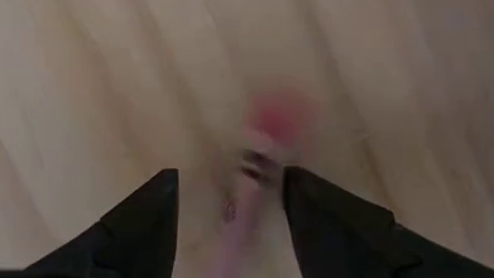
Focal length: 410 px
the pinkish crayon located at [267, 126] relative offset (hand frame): Right: 0.5 centimeters, up: 1.9 centimeters, back: 0.2 centimeters.
